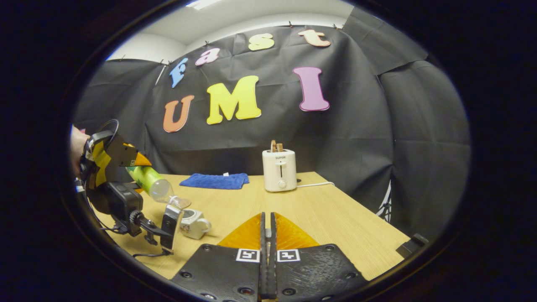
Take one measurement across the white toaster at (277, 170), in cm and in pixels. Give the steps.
Actual span ≈ 12.3 cm
Endpoints: (263, 171), (296, 169)
Span in the image = √((296 − 263)² + (171 − 169)²) = 33 px
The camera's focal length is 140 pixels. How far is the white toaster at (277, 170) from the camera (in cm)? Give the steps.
Distance from the camera = focal length × actual span / span in the image = 140 × 12.3 / 33 = 52.2 cm
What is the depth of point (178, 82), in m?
0.846
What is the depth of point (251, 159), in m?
0.807
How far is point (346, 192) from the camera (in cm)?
70.7
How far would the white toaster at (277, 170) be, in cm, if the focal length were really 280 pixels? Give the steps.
Distance from the camera = focal length × actual span / span in the image = 280 × 12.3 / 33 = 104.4 cm
